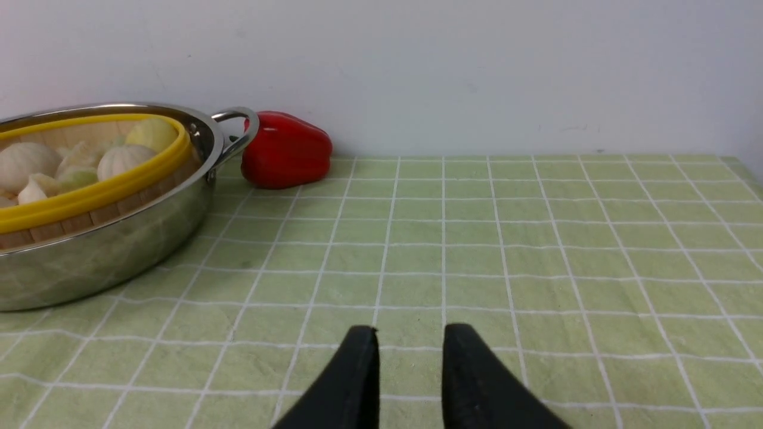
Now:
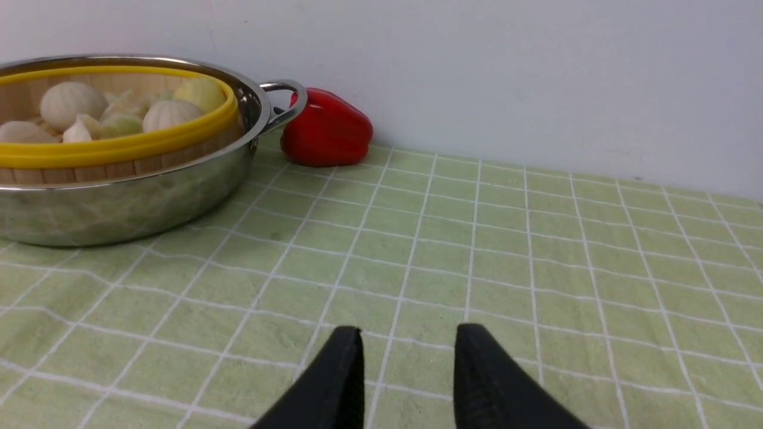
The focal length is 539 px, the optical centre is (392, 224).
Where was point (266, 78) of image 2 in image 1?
[217, 109]
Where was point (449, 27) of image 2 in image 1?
[389, 31]
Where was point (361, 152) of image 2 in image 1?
[324, 167]
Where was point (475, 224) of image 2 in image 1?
[445, 221]
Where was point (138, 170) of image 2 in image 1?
[95, 221]
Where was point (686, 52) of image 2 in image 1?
[624, 20]
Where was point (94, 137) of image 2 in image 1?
[49, 194]
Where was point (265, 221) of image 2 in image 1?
[234, 251]
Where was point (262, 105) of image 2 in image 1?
[215, 136]
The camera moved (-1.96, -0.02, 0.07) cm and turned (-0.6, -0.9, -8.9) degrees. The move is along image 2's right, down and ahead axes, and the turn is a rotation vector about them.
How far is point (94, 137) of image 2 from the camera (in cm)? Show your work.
In image 1: (49, 194)
Lens distortion: small
With the camera's turn undone = (49, 194) rotated by (0.6, 0.9, 8.9) degrees = (69, 137)
Disparity in x = 69 − 94 = -25 px
Pixels from centre = 69 − 392 = -323 px
Depth = (focal length × move right − pixels from centre × move ahead) / disparity = (539 × (-1.96) − (-323) × 0.07) / (-25) = (-1056.44 − (-22.61)) / (-25) = -1033.83 / (-25) = 41.4 cm
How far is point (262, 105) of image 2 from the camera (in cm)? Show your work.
In image 1: (215, 136)
Lens distortion: small
With the camera's turn undone = (215, 136) rotated by (0.6, 0.9, 8.9) degrees = (240, 105)
Disparity in x = 240 − 262 = -22 px
Pixels from centre = 240 − 392 = -152 px
Depth = (focal length × move right − pixels from centre × move ahead) / disparity = (539 × (-1.96) − (-152) × 0.07) / (-22) = (-1056.44 − (-10.64)) / (-22) = -1045.8 / (-22) = 47.5 cm
